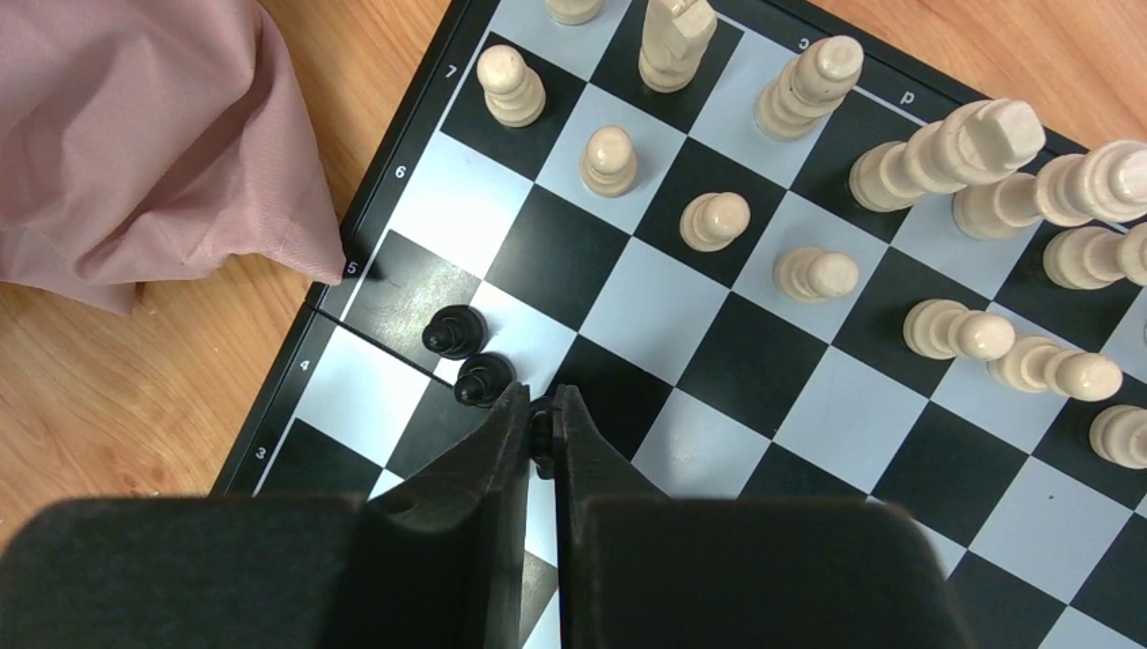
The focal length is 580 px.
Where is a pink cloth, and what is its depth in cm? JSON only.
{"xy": [161, 169], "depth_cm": 14.9}
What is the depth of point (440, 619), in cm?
5.3
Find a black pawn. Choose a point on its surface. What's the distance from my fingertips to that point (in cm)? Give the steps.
Where the fingertips would meet: pixel (544, 397), depth ~ 14.9 cm
Black pawn: pixel (452, 334), depth ~ 15.7 cm
Forward = object depth - fingertip depth = 15.7 - 14.9 = 0.8 cm
Right of the fingertips ~ -2.5 cm
Down from the fingertips ~ -1.6 cm
Straight-line distance = sqrt(forward**2 + right**2 + down**2) = sqrt(0.8**2 + (-2.5)**2 + (-1.6)**2) = 3.1 cm
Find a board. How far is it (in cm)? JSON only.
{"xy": [762, 395], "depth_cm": 16.5}
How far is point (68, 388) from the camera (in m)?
0.201
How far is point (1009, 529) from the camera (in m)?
0.162
